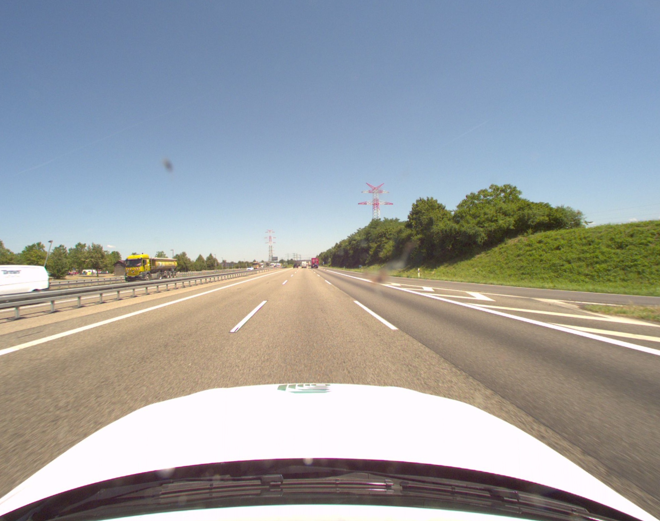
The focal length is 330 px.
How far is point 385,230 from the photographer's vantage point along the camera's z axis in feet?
224

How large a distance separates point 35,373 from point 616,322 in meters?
12.1

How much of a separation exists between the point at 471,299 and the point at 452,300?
0.97m

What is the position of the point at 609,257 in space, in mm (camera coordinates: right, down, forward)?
(17808, -169, 22875)

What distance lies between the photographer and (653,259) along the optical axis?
20.7m

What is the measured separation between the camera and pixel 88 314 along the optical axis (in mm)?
9624

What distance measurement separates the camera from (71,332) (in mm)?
7024

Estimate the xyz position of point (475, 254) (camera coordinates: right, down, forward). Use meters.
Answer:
(15.26, -0.60, 36.44)

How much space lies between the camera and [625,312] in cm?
994

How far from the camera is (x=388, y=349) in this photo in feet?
19.9

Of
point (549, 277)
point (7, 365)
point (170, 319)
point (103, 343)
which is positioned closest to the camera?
point (7, 365)

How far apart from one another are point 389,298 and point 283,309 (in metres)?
5.36

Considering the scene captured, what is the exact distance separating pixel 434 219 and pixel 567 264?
18436mm

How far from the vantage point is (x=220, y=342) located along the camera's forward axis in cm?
622

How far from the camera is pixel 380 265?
64346 millimetres

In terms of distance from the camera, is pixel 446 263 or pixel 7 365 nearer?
pixel 7 365

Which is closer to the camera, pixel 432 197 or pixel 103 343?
pixel 103 343

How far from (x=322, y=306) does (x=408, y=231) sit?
42.4 meters

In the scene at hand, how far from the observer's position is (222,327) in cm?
784

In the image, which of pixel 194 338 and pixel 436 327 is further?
pixel 436 327

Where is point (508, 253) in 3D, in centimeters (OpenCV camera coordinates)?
(1635, -62, 3213)

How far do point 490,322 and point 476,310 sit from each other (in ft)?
7.65

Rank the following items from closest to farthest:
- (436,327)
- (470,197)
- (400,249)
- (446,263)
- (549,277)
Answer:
(436,327) → (549,277) → (446,263) → (470,197) → (400,249)
